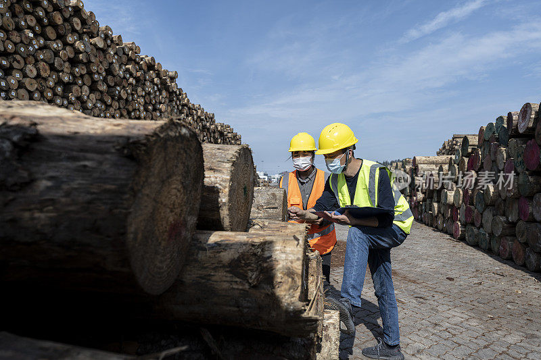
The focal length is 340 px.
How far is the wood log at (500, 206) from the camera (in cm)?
777.0
